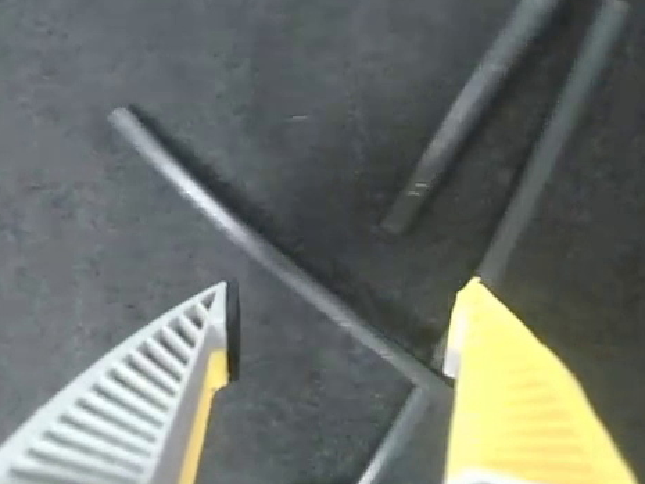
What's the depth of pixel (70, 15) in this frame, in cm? ~12.4 centimeters
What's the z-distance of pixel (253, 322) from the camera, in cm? ~14.7 centimeters
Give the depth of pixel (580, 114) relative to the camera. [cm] ~13.5 centimeters
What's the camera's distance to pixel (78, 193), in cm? ~13.6 centimeters
